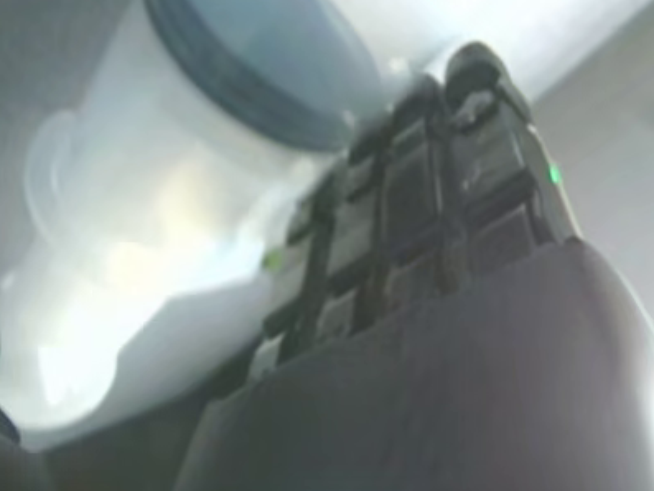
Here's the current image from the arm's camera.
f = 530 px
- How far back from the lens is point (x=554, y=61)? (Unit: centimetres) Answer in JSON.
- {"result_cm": 34.9}
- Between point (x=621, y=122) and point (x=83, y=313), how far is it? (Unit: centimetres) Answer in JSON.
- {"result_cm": 47.0}
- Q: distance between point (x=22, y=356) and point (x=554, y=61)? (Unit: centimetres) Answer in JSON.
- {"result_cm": 34.6}
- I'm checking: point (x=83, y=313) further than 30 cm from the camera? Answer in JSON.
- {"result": false}
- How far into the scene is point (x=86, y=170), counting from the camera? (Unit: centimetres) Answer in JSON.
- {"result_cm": 15.1}
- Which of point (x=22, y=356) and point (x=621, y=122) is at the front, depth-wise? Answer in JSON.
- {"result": "point (x=22, y=356)"}
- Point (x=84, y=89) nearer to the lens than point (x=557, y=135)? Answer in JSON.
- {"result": true}
